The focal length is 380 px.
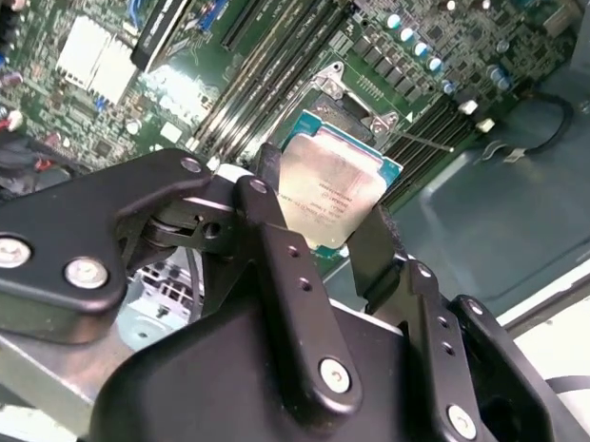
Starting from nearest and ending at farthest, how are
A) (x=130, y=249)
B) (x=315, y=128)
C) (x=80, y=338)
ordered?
1. (x=80, y=338)
2. (x=130, y=249)
3. (x=315, y=128)

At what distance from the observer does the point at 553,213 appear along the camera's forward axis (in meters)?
0.203

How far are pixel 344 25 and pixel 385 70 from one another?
0.134ft

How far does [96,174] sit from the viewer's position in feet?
0.271

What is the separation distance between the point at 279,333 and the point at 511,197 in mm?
222

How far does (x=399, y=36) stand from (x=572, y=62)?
100 millimetres

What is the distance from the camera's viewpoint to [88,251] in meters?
0.065

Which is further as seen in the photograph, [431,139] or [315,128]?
[431,139]

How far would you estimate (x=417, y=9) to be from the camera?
242 millimetres

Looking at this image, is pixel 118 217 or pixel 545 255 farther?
pixel 545 255

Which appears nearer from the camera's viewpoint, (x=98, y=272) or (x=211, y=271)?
(x=98, y=272)

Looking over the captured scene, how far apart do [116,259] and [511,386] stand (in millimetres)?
94

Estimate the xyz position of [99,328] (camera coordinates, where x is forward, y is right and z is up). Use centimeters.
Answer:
(6.1, -3.2, -1.8)

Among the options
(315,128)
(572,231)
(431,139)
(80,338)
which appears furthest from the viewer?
(431,139)

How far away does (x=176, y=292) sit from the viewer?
13.19 inches

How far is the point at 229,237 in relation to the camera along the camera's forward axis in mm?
106

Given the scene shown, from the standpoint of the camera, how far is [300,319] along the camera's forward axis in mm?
69

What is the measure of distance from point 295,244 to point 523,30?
0.257m

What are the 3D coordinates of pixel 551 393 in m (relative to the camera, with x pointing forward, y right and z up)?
(0.091, 0.062, -0.042)

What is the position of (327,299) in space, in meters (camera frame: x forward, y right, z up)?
(0.078, 0.007, -0.016)

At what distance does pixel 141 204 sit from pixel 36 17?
0.249m

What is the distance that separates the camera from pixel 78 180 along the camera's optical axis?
0.258 feet

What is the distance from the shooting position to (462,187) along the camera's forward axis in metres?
0.283
